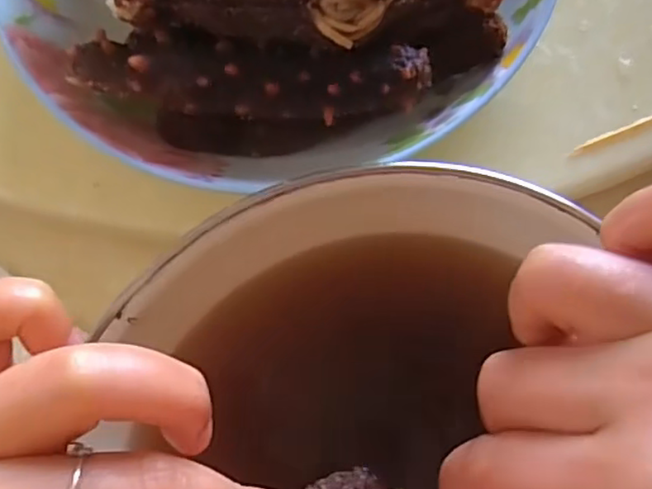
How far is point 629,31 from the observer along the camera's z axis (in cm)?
23.8

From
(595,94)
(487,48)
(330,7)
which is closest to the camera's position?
(330,7)

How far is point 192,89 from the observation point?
7.88 inches

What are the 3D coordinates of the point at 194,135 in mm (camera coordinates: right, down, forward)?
(-42, -35, 216)

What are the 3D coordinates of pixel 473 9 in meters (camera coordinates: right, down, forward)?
(0.049, -0.076, 0.207)

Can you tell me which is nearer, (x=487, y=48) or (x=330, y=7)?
(x=330, y=7)

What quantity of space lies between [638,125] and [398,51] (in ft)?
0.331

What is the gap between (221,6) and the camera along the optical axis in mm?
193

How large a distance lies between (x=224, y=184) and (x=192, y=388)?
0.079m

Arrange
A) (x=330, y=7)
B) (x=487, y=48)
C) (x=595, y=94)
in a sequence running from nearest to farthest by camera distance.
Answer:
(x=330, y=7)
(x=487, y=48)
(x=595, y=94)

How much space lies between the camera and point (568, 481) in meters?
0.120

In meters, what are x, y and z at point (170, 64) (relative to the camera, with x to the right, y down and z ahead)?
(-0.045, -0.053, 0.199)

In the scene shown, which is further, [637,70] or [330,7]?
[637,70]

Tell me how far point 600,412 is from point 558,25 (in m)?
0.175

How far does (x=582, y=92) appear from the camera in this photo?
234mm

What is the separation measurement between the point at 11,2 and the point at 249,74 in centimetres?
9.1

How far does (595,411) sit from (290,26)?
13.6cm

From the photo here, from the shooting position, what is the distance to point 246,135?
21.8cm

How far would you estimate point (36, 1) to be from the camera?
0.776ft

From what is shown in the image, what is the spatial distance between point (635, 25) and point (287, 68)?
0.464 ft

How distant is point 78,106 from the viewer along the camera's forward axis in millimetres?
220

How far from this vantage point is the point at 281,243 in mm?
205
